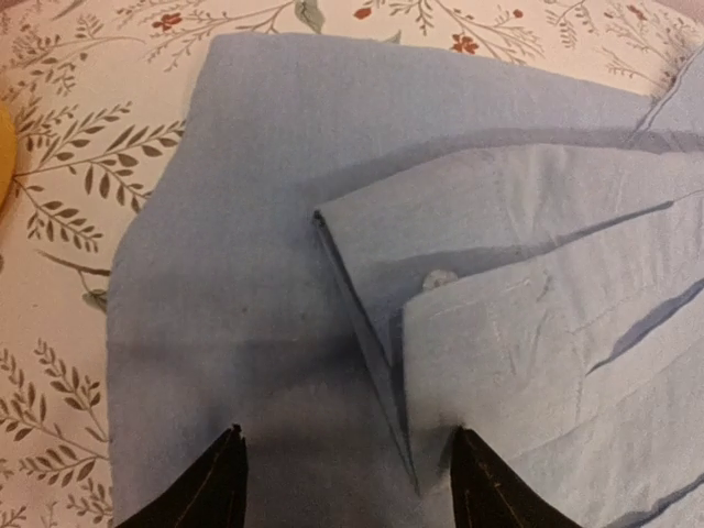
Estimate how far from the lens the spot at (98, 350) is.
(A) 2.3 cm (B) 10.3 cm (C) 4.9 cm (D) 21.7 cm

B

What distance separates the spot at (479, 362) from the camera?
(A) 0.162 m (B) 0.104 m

B

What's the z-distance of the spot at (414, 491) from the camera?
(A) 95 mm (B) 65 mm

A

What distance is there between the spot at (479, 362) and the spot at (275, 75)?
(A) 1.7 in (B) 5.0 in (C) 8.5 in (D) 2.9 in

B

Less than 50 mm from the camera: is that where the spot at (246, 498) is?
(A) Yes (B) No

B

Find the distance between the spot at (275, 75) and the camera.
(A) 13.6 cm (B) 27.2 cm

A

